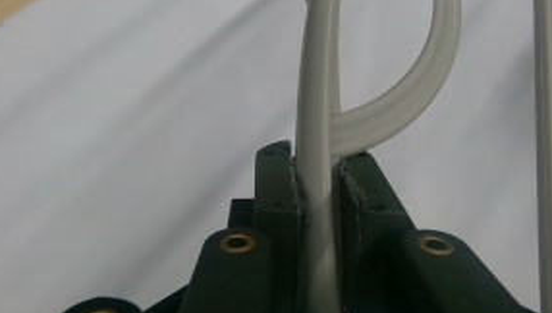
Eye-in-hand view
Q1. Can you see whether point x=373, y=219 or point x=68, y=265 is farther from the camera?
A1. point x=68, y=265

Q2. Is it more than 24 inches from the camera to point x=163, y=196? (Y/N)
A2. N.

Q3. Quick one: depth of point x=342, y=257? In inches, please. Digits only.
A3. 3.4

Q4. For the log: distance between point x=342, y=257 and point x=373, y=219? In inches, please. Digits only.
A4. 0.6

Q5. How far away from the viewer does point x=284, y=2 sit? In inches, please. Digits only.
A5. 13.6

Q6. Camera-to-point x=327, y=228 range? In inches, please. Digits only.
A6. 3.5

Q7. How much distance separates the camera from point x=350, y=290? In inches, please. Digits only.
A7. 3.2

Q8. Please give distance of point x=284, y=2 from point x=163, y=196. In inches, please. Digits only.
A8. 7.5

